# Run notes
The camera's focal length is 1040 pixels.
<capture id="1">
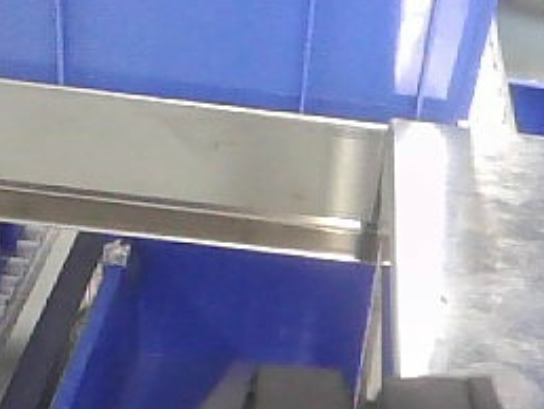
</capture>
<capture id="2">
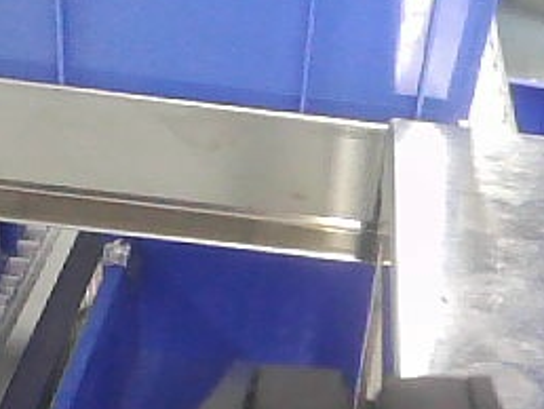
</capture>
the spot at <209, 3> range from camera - 21.9 inches.
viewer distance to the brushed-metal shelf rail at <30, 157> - 24.4 inches.
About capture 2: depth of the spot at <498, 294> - 16.7 inches.
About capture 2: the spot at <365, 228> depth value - 25.0 inches.
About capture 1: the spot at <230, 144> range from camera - 23.8 inches.
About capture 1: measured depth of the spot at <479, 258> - 17.6 inches.
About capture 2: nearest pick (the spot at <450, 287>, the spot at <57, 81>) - The spot at <450, 287>.
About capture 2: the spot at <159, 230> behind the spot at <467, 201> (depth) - 5.9 inches.
